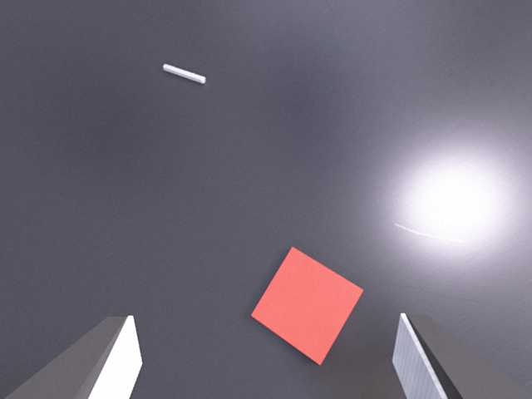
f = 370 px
**What distance along the pointing axis separates the jaws from the tile located at (307, 304)? Answer in mm. Answer in a sentence.**
That'd be 92 millimeters.

**I'm aiming for the driver bit located at (184, 73): left or right from here? Tell me briefly.**
From what I can see, left.

**From fingertips to the surface at (475, 90), what's the distance? Answer in mm. Answer in a sentence.**
That's about 199 millimeters.

**How far is it, along the gripper's heading, from the fingertips to the driver bit located at (184, 73)? Answer in mm. Tell me briefly.**
Around 212 millimeters forward.

**How far are you from the surface at (266, 311)? Measure from the fingertips. Answer in mm. Answer in a sentence.**
I'd put it at 119 millimeters.

**What vertical correction in the tool frame aligns the tool tip with the driver bit located at (184, 73)? Answer in mm. Answer in a sentence.**
It's 45 millimeters up.

